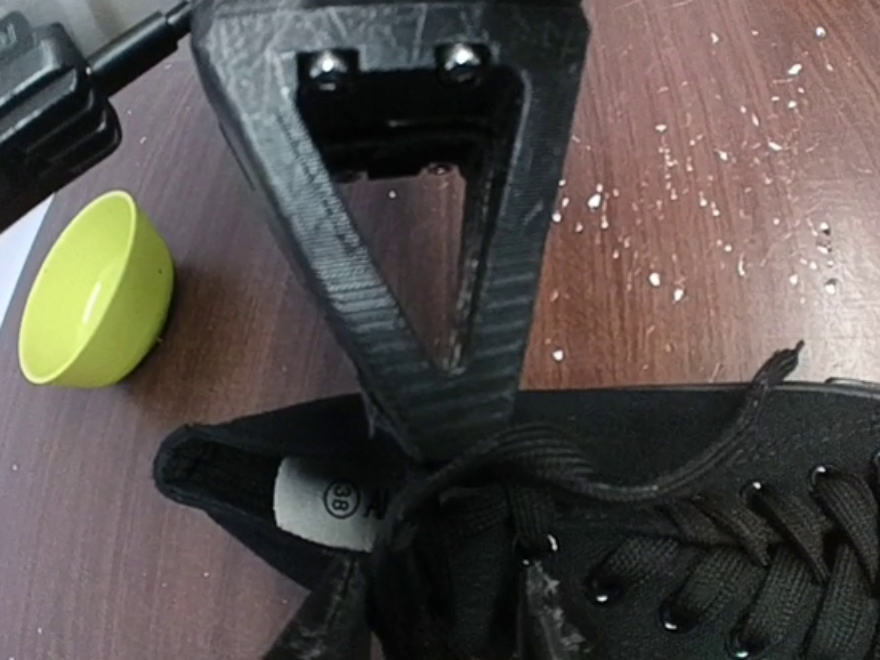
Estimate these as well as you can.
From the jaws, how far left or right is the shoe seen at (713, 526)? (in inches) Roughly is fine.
I'd say 2 in to the right.

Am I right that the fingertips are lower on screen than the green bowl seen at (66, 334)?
Yes.

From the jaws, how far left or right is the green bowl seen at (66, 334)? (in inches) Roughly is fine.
I'd say 9 in to the left.

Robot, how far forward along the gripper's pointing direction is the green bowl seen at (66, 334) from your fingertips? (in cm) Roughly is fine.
18 cm.

